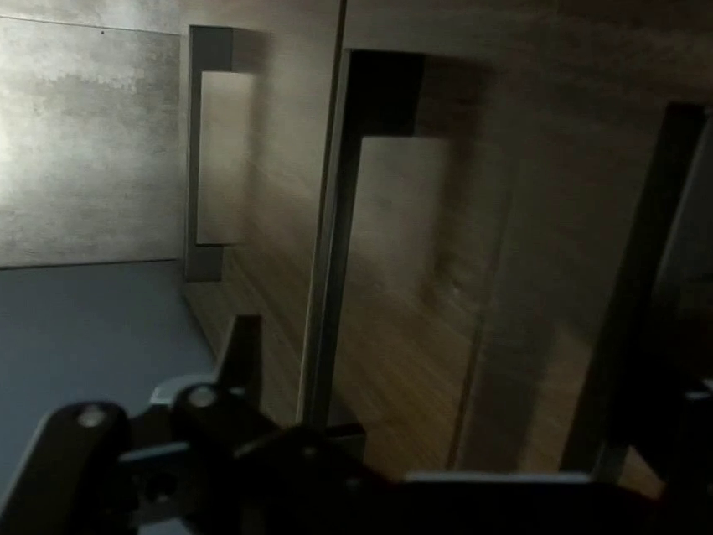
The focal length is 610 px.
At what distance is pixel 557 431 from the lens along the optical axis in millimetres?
198

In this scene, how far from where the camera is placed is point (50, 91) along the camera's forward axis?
0.711 meters

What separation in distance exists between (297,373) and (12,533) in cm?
31.9

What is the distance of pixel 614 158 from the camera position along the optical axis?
0.174m

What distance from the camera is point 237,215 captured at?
1.649 ft

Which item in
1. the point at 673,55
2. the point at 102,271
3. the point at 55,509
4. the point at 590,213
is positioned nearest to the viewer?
the point at 55,509

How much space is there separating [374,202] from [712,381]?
0.569 feet

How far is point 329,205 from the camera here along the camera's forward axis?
0.892ft

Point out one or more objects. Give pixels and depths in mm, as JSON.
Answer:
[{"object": "bottom handle", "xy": [195, 156], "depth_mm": 513}]

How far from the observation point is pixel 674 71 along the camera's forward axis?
0.513 ft

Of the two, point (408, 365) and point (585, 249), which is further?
point (408, 365)

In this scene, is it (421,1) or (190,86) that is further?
(190,86)

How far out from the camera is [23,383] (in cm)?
53.1

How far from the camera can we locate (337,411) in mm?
325

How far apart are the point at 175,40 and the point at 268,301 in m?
0.464

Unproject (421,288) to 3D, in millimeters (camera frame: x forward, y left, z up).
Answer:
(264, -27, -9)

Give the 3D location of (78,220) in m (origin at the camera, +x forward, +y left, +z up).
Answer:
(0.778, 0.363, 0.062)

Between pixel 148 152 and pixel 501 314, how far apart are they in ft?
2.205
